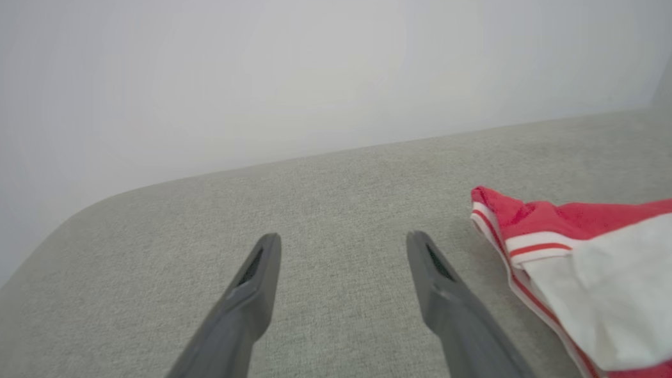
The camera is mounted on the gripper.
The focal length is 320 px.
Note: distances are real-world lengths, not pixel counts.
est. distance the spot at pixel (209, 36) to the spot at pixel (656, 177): 537mm
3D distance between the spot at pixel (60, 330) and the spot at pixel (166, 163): 356mm
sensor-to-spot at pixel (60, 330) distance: 232mm
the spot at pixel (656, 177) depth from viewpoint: 258mm
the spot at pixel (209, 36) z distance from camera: 451mm
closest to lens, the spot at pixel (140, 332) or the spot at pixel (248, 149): the spot at pixel (140, 332)
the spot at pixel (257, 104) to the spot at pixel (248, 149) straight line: 82mm
